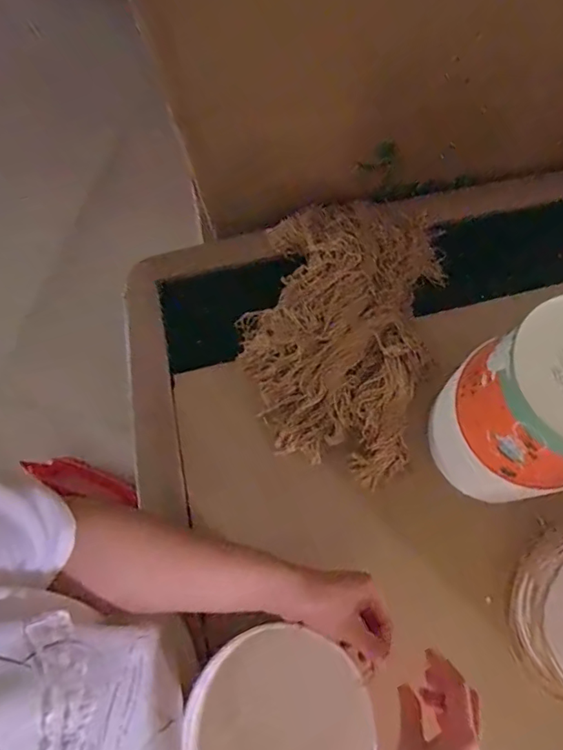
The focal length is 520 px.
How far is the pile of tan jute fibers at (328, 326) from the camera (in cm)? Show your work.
Edges: (368, 203), (368, 486)
Actual size ~ 37.0 cm
Size in the image = 486 - 203 = 283 px
Distance from the camera = focal length * actual size / size in the image = 520 * 37.0 / 283 = 68.0 cm
